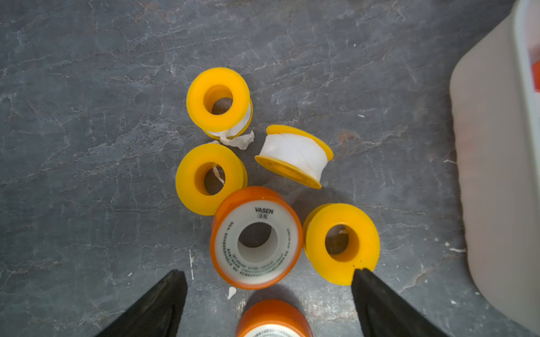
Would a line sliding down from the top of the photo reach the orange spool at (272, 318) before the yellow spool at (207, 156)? no
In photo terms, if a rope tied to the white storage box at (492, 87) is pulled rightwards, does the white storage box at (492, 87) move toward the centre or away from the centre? away from the centre
